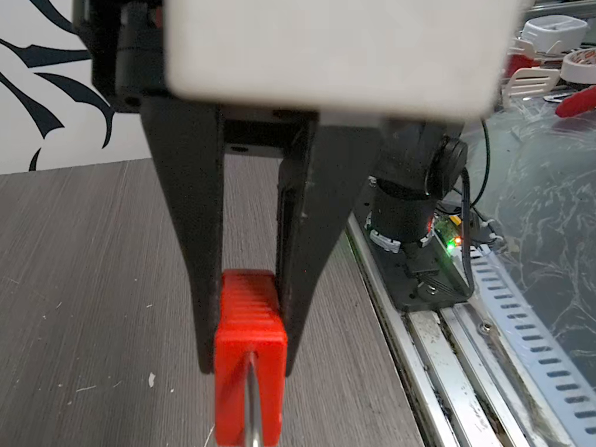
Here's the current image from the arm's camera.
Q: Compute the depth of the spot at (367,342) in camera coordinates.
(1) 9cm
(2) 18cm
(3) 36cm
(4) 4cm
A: 3
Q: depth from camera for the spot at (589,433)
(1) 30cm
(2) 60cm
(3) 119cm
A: 1
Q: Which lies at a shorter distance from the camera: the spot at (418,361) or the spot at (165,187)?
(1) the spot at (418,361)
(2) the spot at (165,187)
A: 2
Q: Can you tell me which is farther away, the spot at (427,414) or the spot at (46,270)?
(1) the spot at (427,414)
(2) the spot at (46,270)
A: 2
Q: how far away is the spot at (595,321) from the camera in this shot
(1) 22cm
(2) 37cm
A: 2
